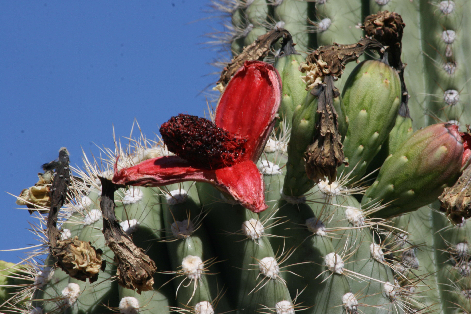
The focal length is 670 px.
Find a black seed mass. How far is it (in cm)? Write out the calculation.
Location: (201, 141)
Edges: (160, 127), (242, 155)
Span in the image = √((242 - 160)² + (155 - 127)²) = 87 px
Physical span ≈ 4.7 cm
Depth = focal length × physical span / span in the image = 670 × 4.7 / 87 = 36.2 cm
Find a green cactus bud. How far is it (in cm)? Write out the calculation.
Location: (369, 112)
Edges: (356, 179), (378, 61)
Span in the image = √((378 - 356)² + (179 - 61)²) = 120 px
Physical span ≈ 7.6 cm
Depth = focal length × physical span / span in the image = 670 × 7.6 / 120 = 42.4 cm
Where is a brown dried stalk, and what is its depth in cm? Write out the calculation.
Location: (71, 248)
Edges: (52, 161), (82, 280)
Span in the image = √((82 - 52)² + (280 - 161)²) = 123 px
Physical span ≈ 6.4 cm
Depth = focal length × physical span / span in the image = 670 × 6.4 / 123 = 34.9 cm
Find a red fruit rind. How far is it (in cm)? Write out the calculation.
Location: (251, 105)
Edges: (243, 159), (257, 61)
Span in the image = √((257 - 243)² + (159 - 61)²) = 99 px
Physical span ≈ 5.7 cm
Depth = focal length × physical span / span in the image = 670 × 5.7 / 99 = 38.6 cm
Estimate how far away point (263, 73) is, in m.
0.385
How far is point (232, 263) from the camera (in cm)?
37.7
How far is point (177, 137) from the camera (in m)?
0.362
